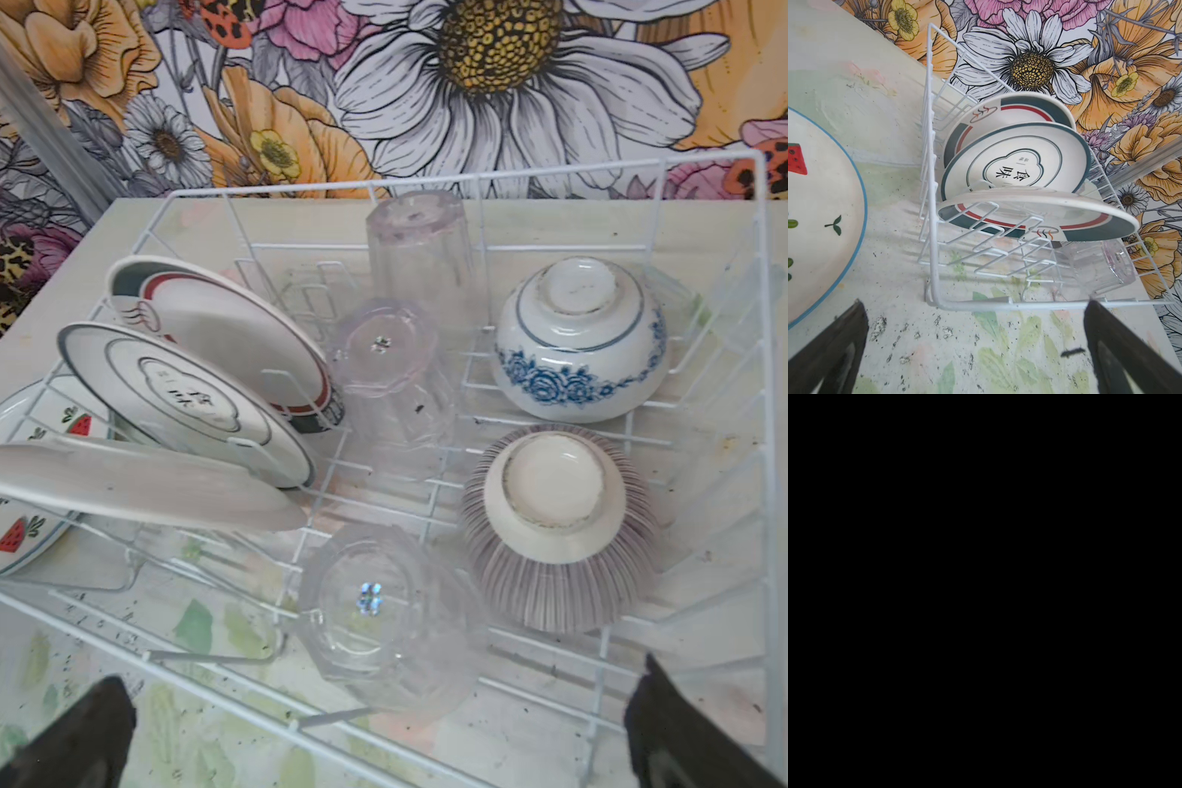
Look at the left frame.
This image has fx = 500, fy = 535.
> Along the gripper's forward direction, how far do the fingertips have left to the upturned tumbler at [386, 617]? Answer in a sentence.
The remaining forward travel before the fingers are even with the upturned tumbler at [386, 617] is 96 mm.
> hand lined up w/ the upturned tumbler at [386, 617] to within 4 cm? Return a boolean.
False
